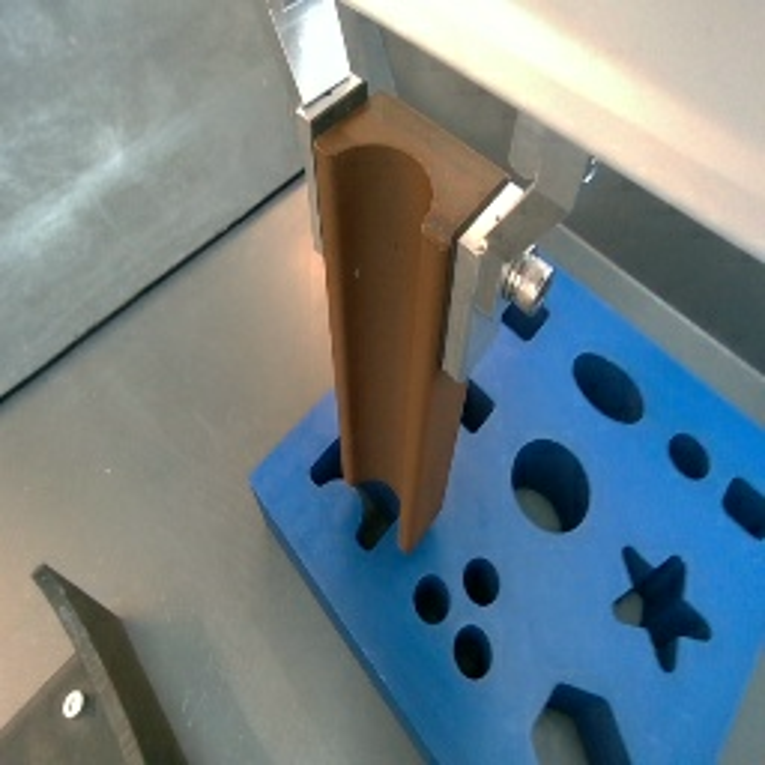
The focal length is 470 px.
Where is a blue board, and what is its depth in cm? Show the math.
Pixel: (637, 479)
Opposite edges: (372, 678), (752, 424)
Size in pixels = √((752 − 372)² + (678 − 424)²) = 457 px
Real size ≈ 24.2 cm
Distance from the camera = focal length × real size ÷ size in pixels = 470 × 24.2 ÷ 457 = 24.9 cm
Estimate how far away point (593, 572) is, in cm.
23.4
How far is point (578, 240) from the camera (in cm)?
40.9
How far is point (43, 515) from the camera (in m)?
0.308
